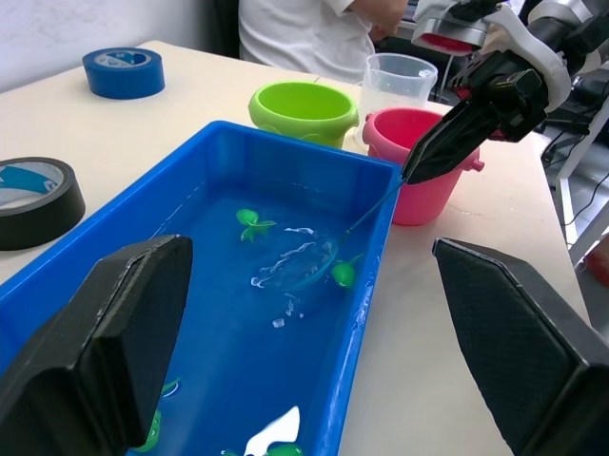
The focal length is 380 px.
Which of pixel 140,59 and the green fish at 343,274 is the camera farther from? Return JSON.
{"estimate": "pixel 140,59"}
Which of pixel 343,213 and pixel 465,279 is the camera farther from? Return JSON.
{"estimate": "pixel 343,213"}
Which of pixel 230,307 and pixel 350,348 is the camera farther from? Return JSON.
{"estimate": "pixel 230,307"}
Which of pixel 368,86 and pixel 250,22 is the camera farther from? Return JSON.
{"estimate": "pixel 250,22"}
Roughly how far is pixel 230,307 from the green fish at 343,274 in the actual scene, in millimetres? Return JSON.
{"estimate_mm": 90}
